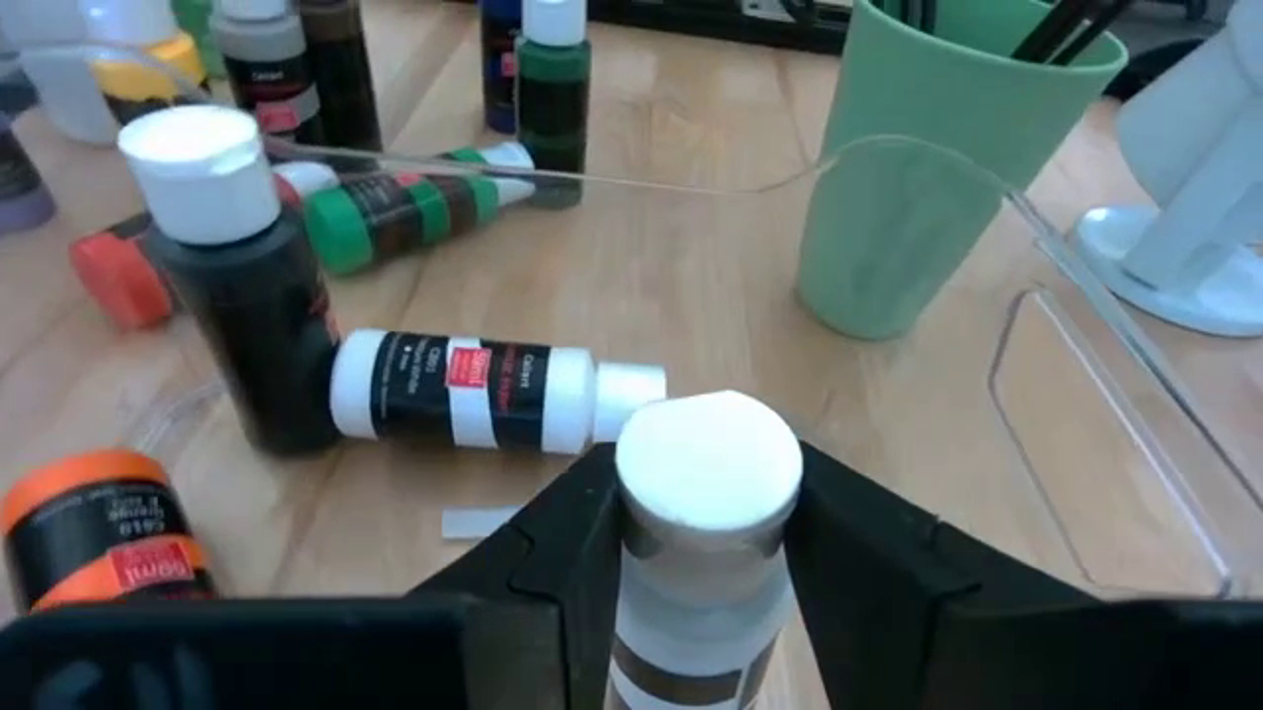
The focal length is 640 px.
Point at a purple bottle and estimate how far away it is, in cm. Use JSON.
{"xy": [32, 213], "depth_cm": 26.8}
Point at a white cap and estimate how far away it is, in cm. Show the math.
Pixel: (190, 146)
Edge pixels: (178, 106), (222, 243)
Span in pixels = sqrt((222 - 178)**2 + (243 - 106)**2) = 144 px
True span ~ 3.4 cm
Distance = focal length * true span / span in pixels = 640 * 3.4 / 144 = 15.1 cm
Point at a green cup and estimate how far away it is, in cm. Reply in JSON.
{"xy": [936, 89], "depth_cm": 19.4}
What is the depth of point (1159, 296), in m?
0.318
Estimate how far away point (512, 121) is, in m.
0.366
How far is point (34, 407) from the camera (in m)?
0.207
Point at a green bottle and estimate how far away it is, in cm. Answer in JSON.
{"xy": [555, 50], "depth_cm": 27.1}
